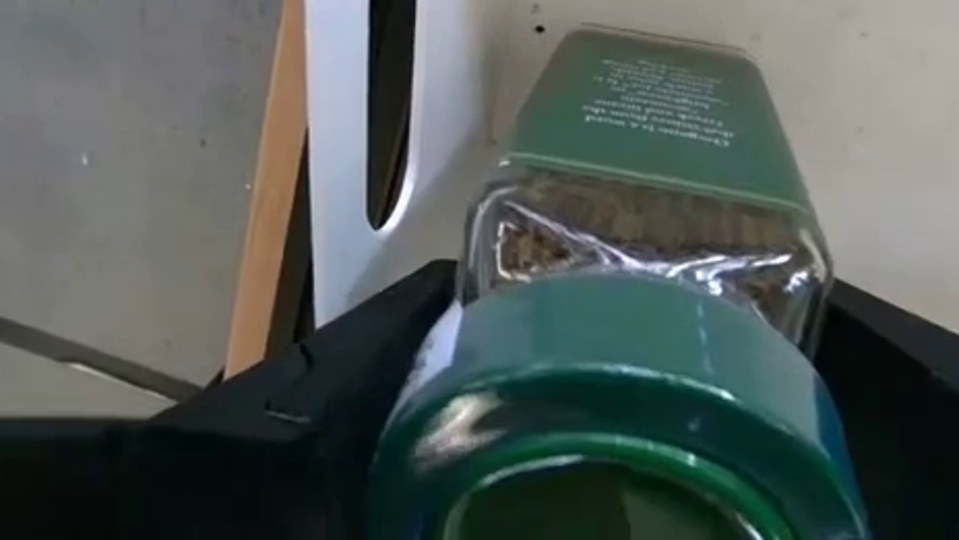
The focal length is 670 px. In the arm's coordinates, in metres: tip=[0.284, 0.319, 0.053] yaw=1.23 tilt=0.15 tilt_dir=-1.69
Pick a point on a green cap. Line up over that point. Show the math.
Green cap: pixel (631, 346)
Spot straight below the gripper: (630, 173)
Offset right in the picture: about 0.003 m
Offset up in the picture: about 0.021 m (measured parallel to the ground, though from here the point appears below the landing spot)
Picture right, in the arm's axes = (cos(yaw), sin(yaw)) = (cos(1.23), sin(1.23)) = (0.334, 0.942)
Picture up, in the arm's axes = (-sin(yaw), cos(yaw)) = (-0.942, 0.334)
Move = offset right * picture right + offset up * picture up = 0.003 * (0.334, 0.942) + 0.021 * (-0.942, 0.334) = (-0.019, 0.010) m
Target = tip + move = (0.284, 0.319) + (-0.019, 0.010) = (0.265, 0.329) m
Distance to move = sqrt((-0.019)^2 + 0.010^2) = 0.021 m
Already lined up (within 0.02 m)? 0.021 >= 0.02, so no
